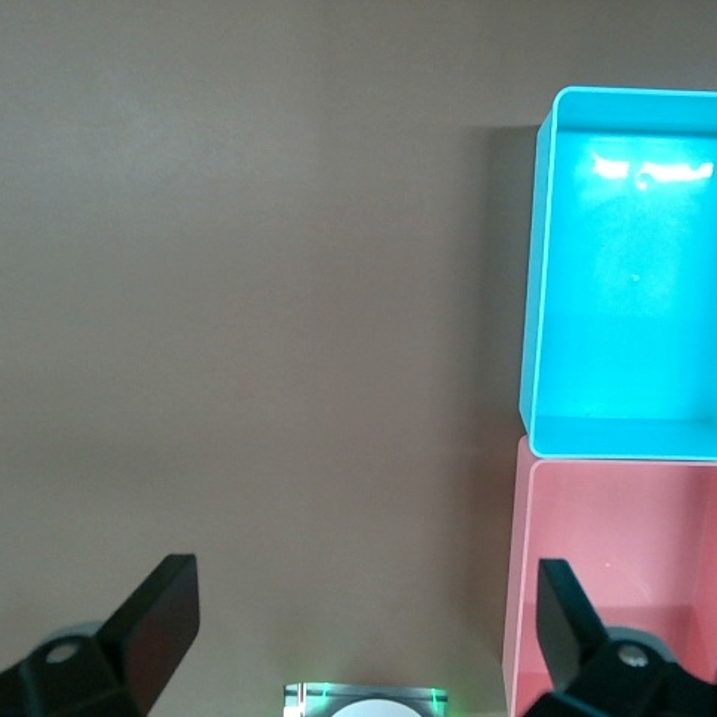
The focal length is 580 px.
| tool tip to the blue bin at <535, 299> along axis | 37.9 centimeters |
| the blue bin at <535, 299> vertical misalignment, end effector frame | up by 7.3 centimeters |
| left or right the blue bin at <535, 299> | right |
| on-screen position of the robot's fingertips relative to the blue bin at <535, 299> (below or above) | below |
